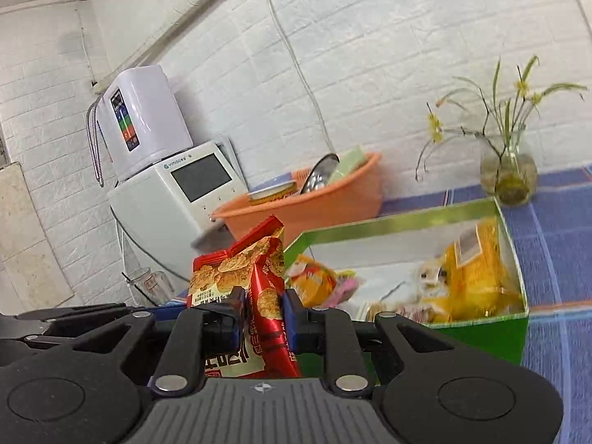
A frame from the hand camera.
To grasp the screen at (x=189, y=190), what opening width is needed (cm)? Close to 9.6 centimeters.
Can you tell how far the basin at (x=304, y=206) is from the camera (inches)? It's roughly 18.4 inches from the lens.
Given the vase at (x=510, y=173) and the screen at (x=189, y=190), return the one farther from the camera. The screen is the more distant one.
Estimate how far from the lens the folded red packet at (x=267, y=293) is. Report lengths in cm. Approximately 13.7 centimeters.
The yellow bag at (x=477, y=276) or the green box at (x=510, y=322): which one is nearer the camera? Going with the green box.
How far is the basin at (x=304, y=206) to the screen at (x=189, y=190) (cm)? I'd say 38.0 centimeters.
